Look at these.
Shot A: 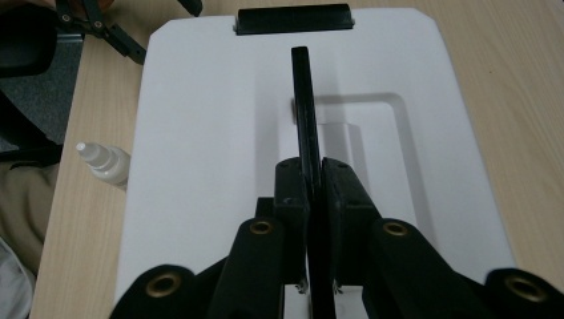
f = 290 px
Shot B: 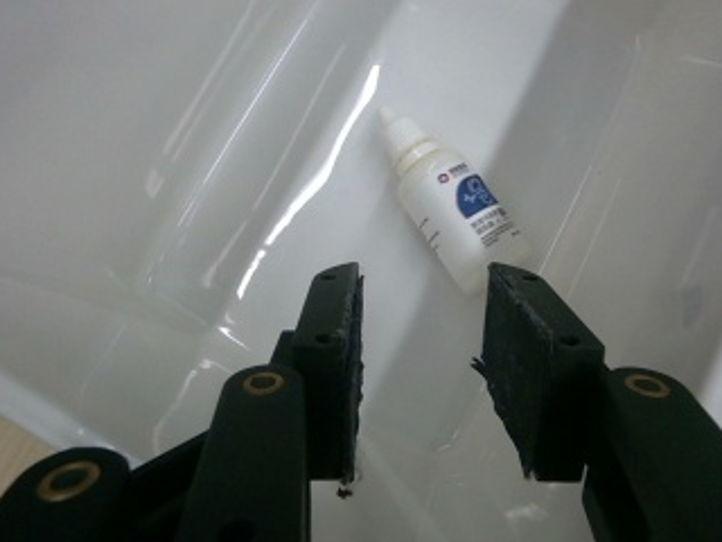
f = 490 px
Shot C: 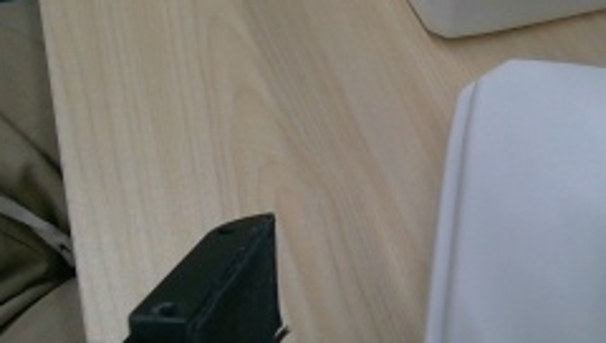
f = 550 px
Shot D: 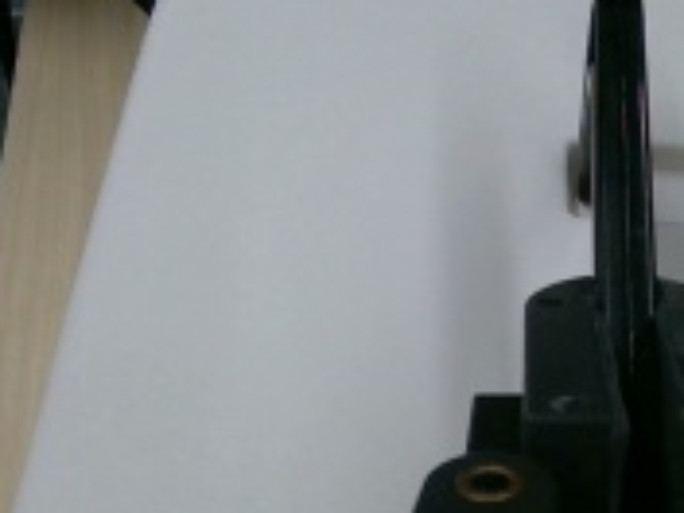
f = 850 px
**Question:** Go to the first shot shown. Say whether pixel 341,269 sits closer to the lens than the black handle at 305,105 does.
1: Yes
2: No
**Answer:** 1

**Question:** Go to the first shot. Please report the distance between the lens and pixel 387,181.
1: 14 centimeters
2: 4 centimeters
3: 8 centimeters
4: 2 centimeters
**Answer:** 1

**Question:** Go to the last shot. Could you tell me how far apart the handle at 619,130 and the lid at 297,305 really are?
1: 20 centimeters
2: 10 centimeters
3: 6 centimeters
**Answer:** 3

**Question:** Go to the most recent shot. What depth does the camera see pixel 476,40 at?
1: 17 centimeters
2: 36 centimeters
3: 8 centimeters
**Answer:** 1

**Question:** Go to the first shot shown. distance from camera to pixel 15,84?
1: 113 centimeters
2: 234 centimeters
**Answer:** 1

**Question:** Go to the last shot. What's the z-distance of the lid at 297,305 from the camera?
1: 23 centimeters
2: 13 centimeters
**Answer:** 2

